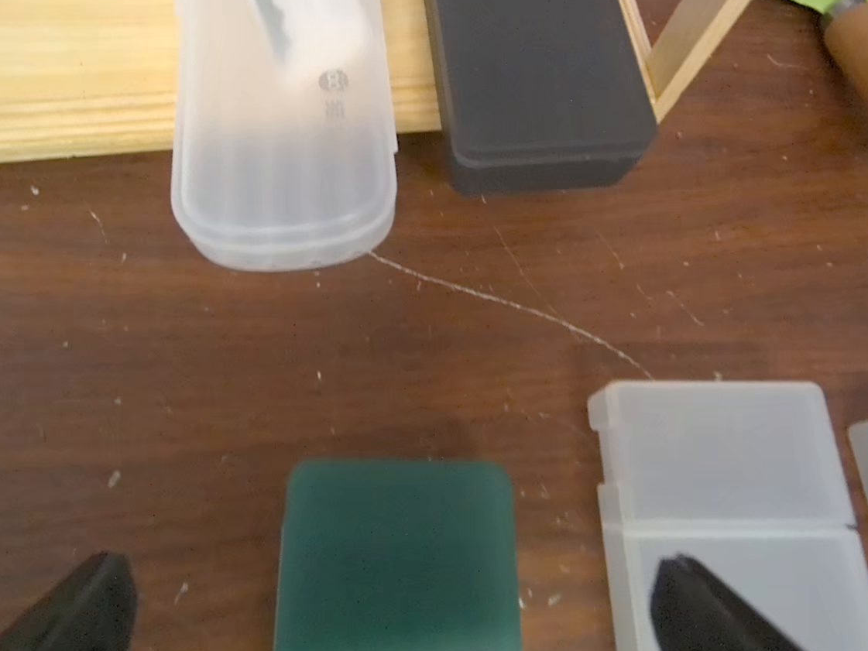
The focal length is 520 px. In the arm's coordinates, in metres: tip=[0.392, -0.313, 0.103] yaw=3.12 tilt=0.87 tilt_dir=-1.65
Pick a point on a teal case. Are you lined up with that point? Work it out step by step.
Teal case: pixel (398, 582)
Going straight down, the gripper lands at: (381, 538)
Gap right in the picture ≈ 0.004 m
Gap up in the picture ≈ -0.010 m
Picture right, in the arm's axes = (cos(yaw), sin(yaw)) = (cos(3.12), sin(3.12)) = (-1.000, 0.022)
Picture up, in the arm's axes = (-sin(yaw), cos(yaw)) = (-0.022, -1.000)
Move = gap right · picture right + gap up · picture up = 0.004 · (-1.000, 0.022) + (-0.010) · (-0.022, -1.000) = (-0.004, 0.010) m
Goal = tip + move = (0.392, -0.313) + (-0.004, 0.010) = (0.388, -0.303) m
Length of the move = √((-0.004)² + 0.010²) = 0.011 m
Lined up (within 0.02 m)? 0.011 < 0.02, so yes
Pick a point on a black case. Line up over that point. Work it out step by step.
Black case: pixel (543, 94)
Going straight down, the gripper lands at: (381, 538)
Gap right in the picture ≈ 0.052 m
Gap up in the picture ≈ 0.128 m
Picture right, in the arm's axes = (cos(yaw), sin(yaw)) = (cos(3.12), sin(3.12)) = (-1.000, 0.022)
Picture up, in the arm's axes = (-sin(yaw), cos(yaw)) = (-0.022, -1.000)
Move = gap right · picture right + gap up · picture up = 0.052 · (-1.000, 0.022) + 0.128 · (-0.022, -1.000) = (-0.055, -0.127) m
Goal = tip + move = (0.392, -0.313) + (-0.055, -0.127) = (0.337, -0.440) m
Length of the move = √((-0.055)² + (-0.127)²) = 0.138 m
Lined up to begin with (within 0.02 m)? 0.138 ≥ 0.02, so no
